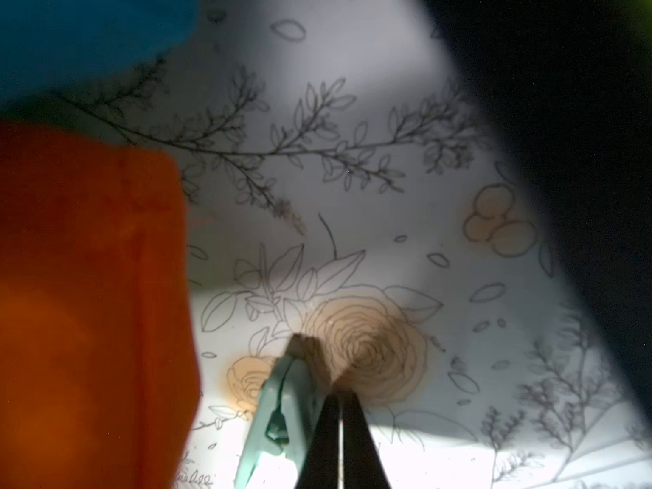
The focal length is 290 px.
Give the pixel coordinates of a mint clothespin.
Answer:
(280, 413)

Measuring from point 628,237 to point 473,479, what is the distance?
0.272ft

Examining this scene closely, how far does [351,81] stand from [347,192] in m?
0.02

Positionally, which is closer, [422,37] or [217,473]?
[422,37]

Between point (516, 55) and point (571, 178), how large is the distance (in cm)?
2.6

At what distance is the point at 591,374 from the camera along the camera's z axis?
0.07 meters

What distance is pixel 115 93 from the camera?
0.263ft

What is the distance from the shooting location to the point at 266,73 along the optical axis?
2.69 inches

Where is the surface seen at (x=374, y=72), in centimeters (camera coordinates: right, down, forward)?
(1.1, -3.5, 6.2)

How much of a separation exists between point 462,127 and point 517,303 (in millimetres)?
43

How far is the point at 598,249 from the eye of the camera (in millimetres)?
62

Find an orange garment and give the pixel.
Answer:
[50,299]

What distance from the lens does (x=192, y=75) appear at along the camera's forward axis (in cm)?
7.3

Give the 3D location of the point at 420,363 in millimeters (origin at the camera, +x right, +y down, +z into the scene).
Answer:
(28, 33, 83)

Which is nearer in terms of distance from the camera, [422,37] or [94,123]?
[422,37]

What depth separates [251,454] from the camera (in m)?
0.10

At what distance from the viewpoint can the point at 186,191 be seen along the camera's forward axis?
0.09 m

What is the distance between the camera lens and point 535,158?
6.0 centimetres

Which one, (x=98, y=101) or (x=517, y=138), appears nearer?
(x=517, y=138)
